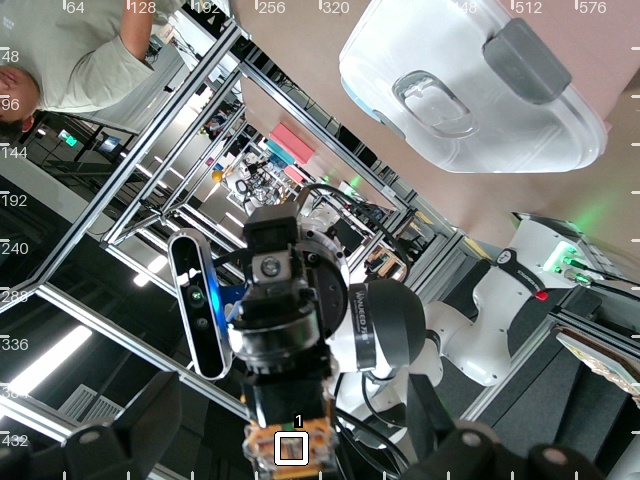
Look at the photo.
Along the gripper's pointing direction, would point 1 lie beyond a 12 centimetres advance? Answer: No
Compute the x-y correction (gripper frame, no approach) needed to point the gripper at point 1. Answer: Left 0.7 centimetres, down 7.3 centimetres
